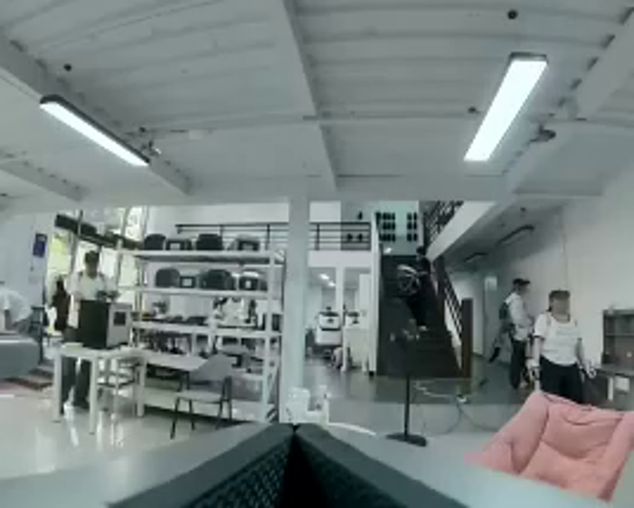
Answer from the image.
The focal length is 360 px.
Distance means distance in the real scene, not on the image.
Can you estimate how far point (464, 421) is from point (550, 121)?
3059 millimeters or so.
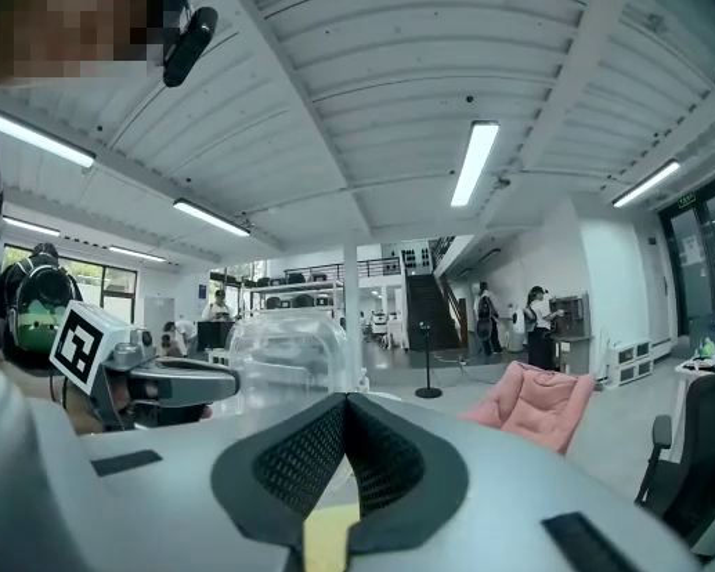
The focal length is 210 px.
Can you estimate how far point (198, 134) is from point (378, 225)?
3103 millimeters or so.
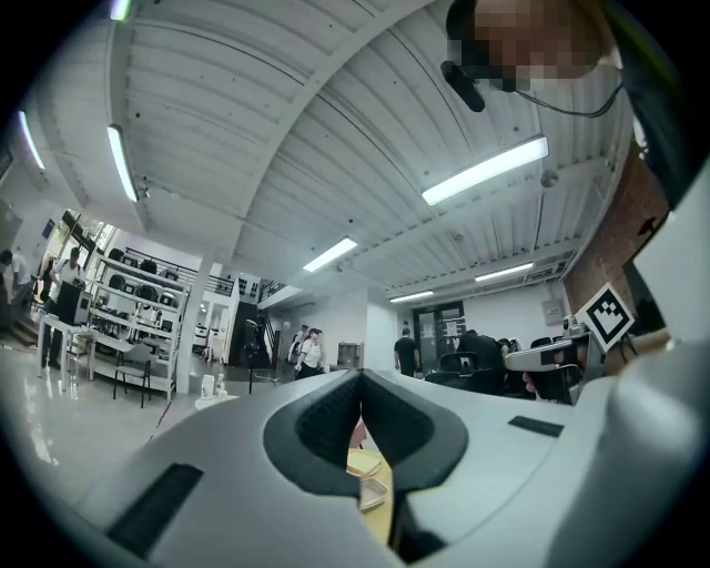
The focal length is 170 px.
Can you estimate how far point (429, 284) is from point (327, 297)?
3173 millimeters or so.
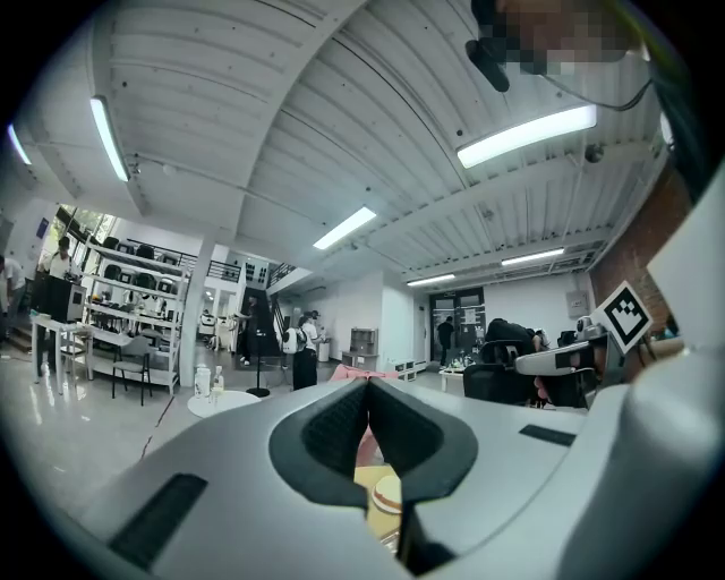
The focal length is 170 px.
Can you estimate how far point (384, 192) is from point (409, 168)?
452 millimeters or so.
